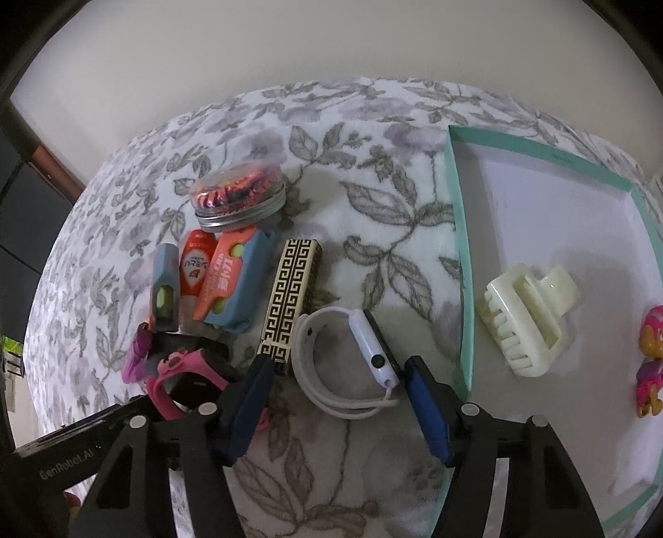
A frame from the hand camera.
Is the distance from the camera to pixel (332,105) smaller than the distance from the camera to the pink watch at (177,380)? Nope.
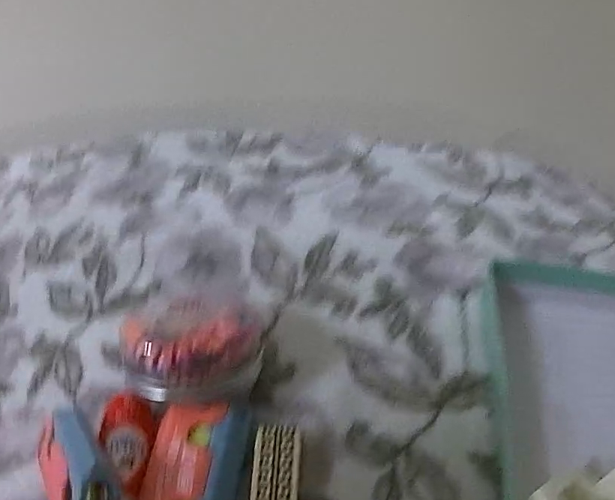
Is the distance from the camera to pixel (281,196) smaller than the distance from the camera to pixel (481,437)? Nope.
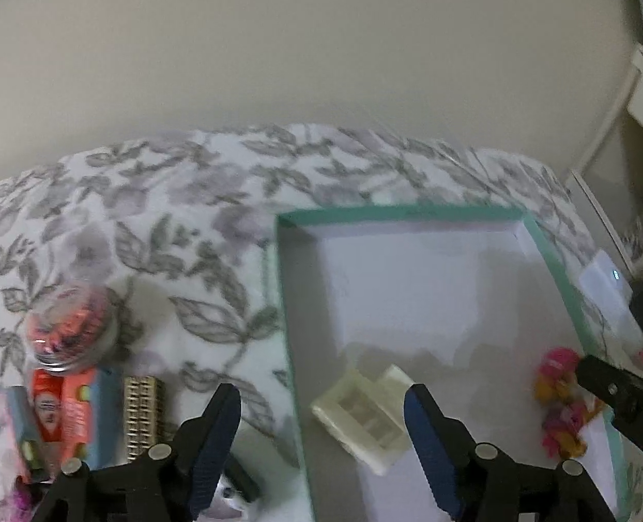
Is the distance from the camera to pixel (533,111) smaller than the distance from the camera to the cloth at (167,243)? Nope.
